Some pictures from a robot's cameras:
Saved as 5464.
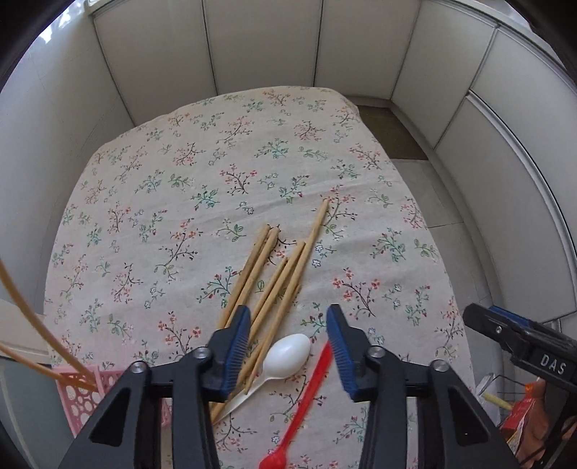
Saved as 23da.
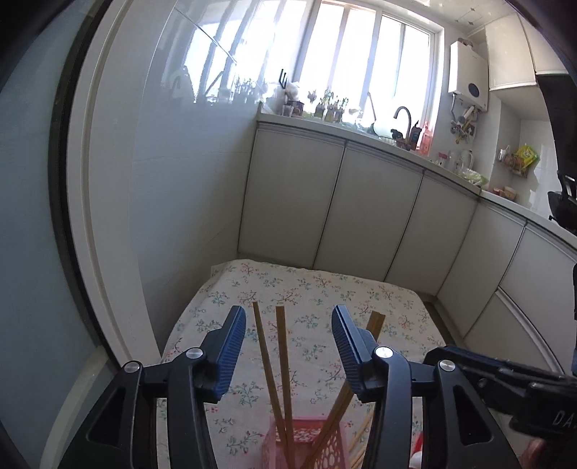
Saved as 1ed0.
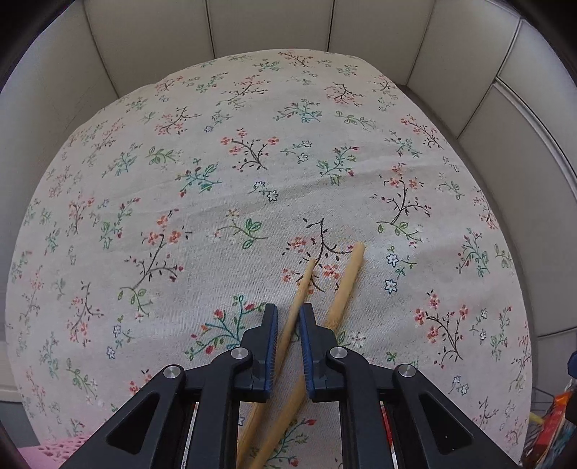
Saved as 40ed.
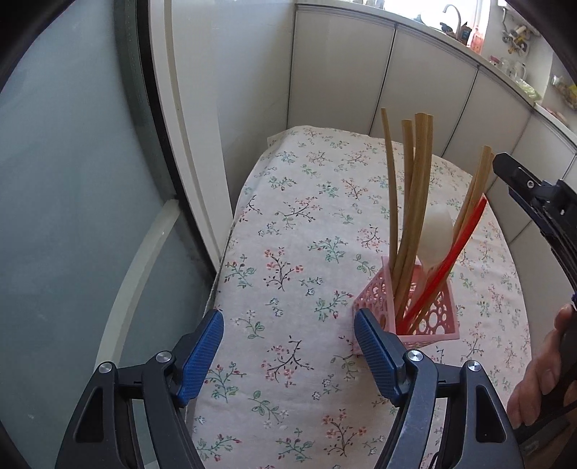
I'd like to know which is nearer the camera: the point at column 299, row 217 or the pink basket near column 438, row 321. The pink basket near column 438, row 321.
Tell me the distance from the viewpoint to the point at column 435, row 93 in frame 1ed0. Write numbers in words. Fifty-six centimetres.
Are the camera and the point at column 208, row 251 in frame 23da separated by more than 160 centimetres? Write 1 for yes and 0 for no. 0
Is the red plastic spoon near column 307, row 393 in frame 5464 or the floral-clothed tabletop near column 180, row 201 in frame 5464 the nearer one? The red plastic spoon.
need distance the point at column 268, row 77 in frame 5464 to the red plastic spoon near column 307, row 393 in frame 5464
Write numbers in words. Ninety-six centimetres.
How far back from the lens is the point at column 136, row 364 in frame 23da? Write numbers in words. Six centimetres.
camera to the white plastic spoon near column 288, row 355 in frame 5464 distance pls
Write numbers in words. Nineteen centimetres.
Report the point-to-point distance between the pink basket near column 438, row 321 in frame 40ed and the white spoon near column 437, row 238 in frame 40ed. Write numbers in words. Eight centimetres.
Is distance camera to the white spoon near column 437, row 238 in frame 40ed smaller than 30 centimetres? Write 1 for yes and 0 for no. 1
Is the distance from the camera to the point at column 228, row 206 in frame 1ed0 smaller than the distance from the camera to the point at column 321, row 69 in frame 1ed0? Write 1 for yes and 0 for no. 1
